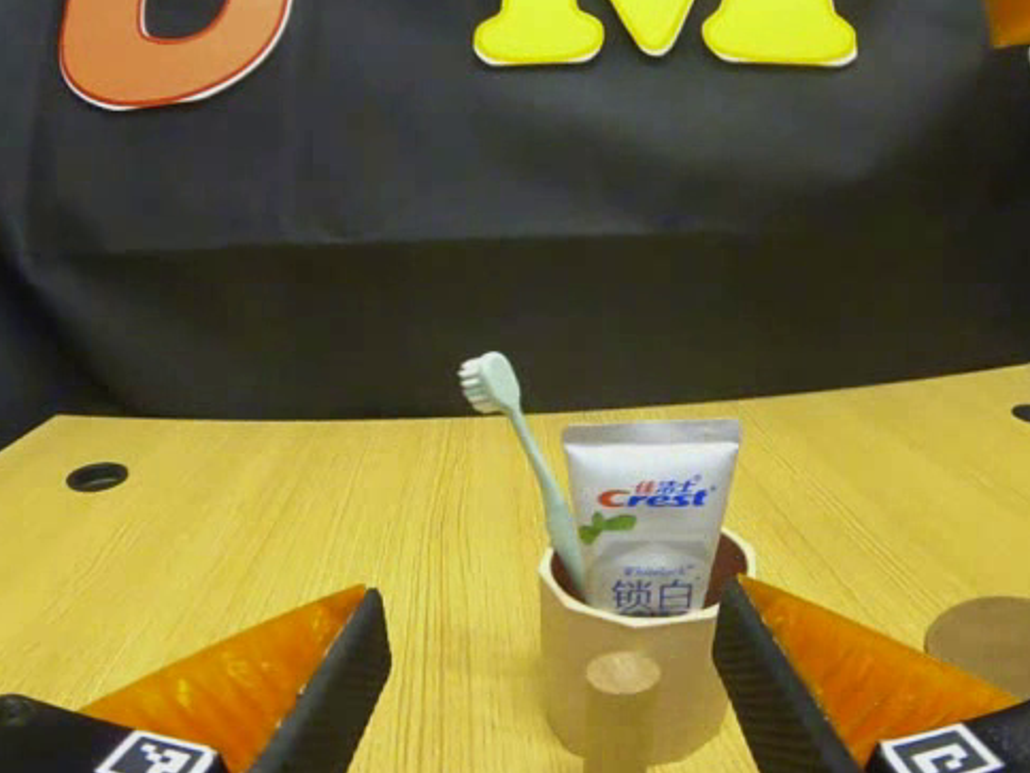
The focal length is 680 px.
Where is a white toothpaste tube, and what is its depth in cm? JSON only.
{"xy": [648, 467], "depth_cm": 16.2}
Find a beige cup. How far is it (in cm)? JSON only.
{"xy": [582, 633], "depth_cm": 18.5}
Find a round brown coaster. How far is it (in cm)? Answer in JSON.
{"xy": [1007, 637], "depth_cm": 24.2}
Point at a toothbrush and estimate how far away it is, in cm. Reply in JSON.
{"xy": [488, 377], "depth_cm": 20.1}
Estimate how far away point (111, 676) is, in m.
0.226
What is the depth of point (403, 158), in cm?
53.9
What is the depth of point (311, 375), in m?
0.586
